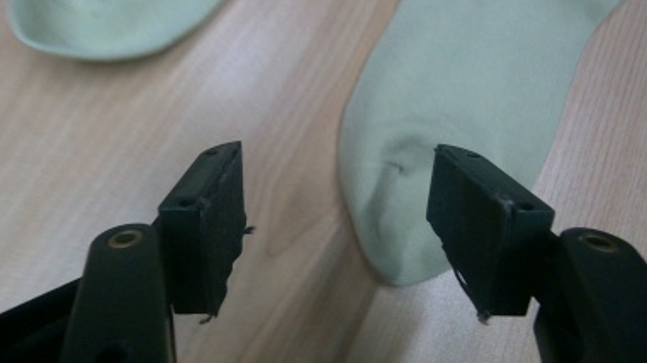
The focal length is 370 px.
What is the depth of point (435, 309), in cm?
12.0
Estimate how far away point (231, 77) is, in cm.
14.6
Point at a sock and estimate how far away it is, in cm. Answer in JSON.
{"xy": [467, 75], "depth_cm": 14.3}
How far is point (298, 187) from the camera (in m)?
0.132
